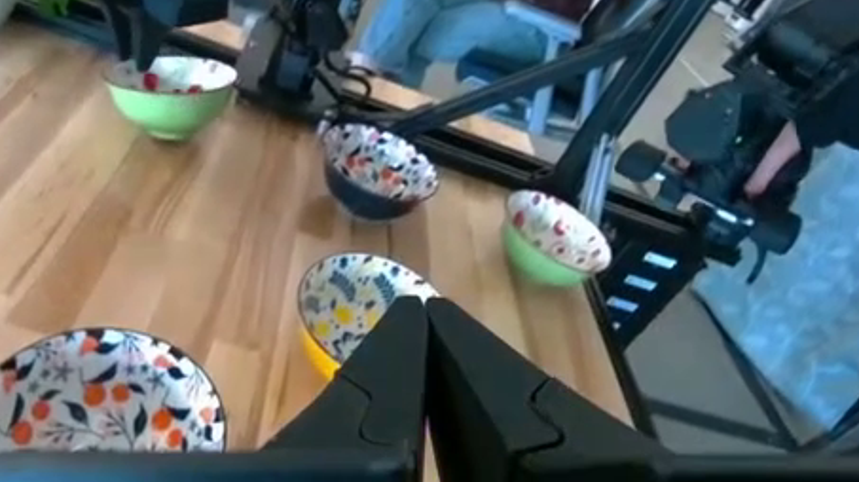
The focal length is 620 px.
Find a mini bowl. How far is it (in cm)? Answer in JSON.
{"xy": [558, 249], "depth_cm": 66.4}
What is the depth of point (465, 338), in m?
0.087
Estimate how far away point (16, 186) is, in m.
0.471
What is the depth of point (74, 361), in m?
0.336
